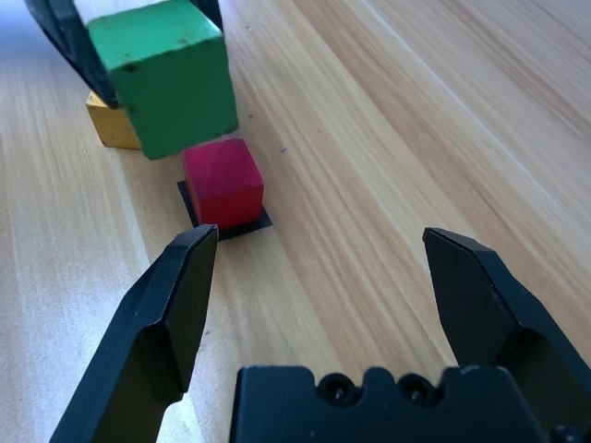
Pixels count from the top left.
### Looking at this photo, what's the depth of pixel (505, 53) in inches? Leave out the unit.
15.8

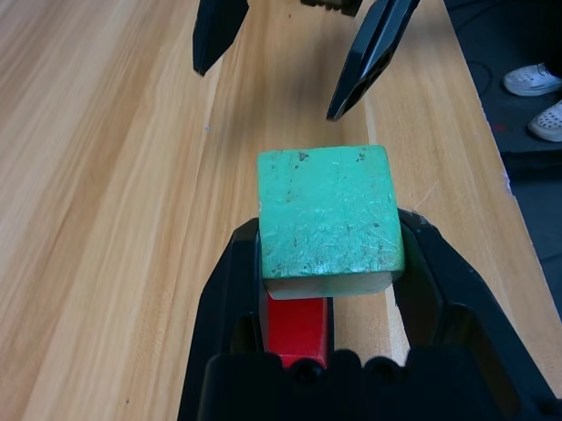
### Looking at this photo, what's the depth of the red block located at (296, 327) in inches? Leave out the unit.
7.1

